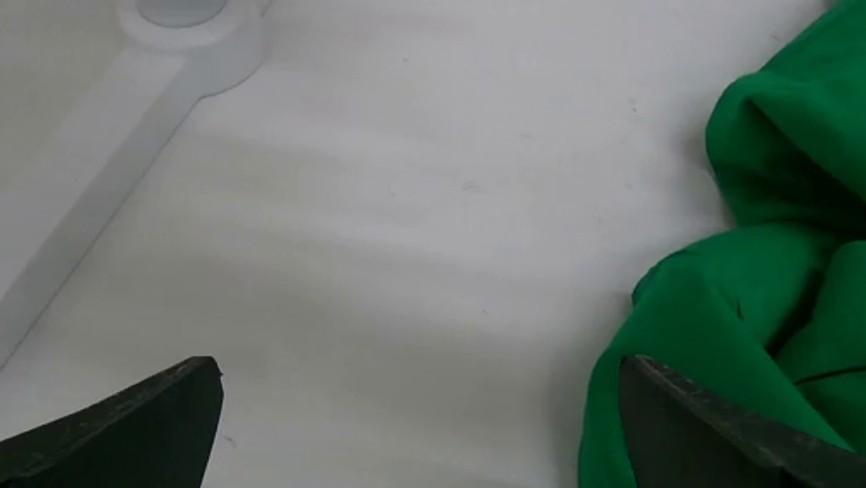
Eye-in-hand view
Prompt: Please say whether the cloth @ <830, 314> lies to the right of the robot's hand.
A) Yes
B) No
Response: A) Yes

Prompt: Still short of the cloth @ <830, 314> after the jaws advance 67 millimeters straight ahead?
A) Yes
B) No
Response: B) No

